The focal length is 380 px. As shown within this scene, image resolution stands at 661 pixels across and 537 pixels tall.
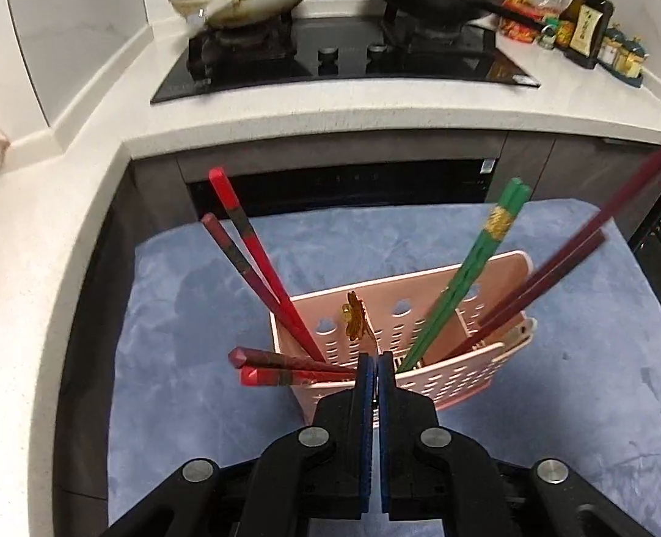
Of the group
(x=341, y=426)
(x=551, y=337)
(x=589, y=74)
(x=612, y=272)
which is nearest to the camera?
(x=341, y=426)

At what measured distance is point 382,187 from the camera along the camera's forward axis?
27.39 inches

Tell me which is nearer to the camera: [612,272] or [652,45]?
[612,272]

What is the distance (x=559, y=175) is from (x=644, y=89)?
0.525 meters

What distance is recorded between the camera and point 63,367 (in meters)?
0.343

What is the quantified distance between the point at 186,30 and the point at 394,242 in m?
0.912

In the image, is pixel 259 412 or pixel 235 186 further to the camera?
pixel 235 186

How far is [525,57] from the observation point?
72.5cm

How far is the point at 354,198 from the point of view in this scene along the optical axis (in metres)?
0.707

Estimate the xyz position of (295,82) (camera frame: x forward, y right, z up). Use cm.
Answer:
(59.7, -6.7, 32.2)

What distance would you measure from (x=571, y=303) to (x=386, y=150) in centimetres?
39.4

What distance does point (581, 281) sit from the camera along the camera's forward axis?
40.2 centimetres

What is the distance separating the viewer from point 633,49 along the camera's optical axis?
65.2 centimetres

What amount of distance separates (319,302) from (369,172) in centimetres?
46.5

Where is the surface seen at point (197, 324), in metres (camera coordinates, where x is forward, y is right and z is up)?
(0.390, -0.146, -0.061)

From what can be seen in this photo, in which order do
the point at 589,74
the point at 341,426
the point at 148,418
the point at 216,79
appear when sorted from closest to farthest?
the point at 341,426
the point at 148,418
the point at 216,79
the point at 589,74

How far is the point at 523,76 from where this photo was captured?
0.629m

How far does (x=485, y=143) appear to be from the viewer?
623mm

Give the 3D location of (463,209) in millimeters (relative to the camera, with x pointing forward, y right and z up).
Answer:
(478, 178, 79)

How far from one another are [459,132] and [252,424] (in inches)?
21.94

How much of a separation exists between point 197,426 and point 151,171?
1.496ft

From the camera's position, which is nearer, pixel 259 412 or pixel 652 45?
pixel 259 412

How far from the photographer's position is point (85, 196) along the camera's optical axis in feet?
1.453
